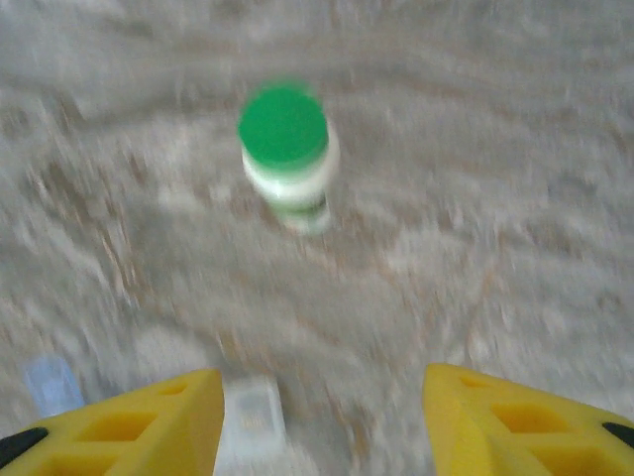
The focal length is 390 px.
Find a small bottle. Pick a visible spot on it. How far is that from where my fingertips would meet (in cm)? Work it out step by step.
Where the fingertips would meet: pixel (322, 385), depth ≈ 9.3 cm
Small bottle: pixel (289, 141), depth ≈ 16.9 cm
Ahead = object depth - fingertip depth = 16.9 - 9.3 = 7.6 cm
Right of the fingertips ≈ -1.4 cm
Down from the fingertips ≈ -7.8 cm
Distance = sqrt(ahead^2 + right^2 + down^2) = sqrt(7.6^2 + (-1.4)^2 + (-7.8)^2) = 11.0 cm
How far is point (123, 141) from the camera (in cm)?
29.7
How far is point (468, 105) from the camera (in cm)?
28.0
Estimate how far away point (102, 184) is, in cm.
29.0
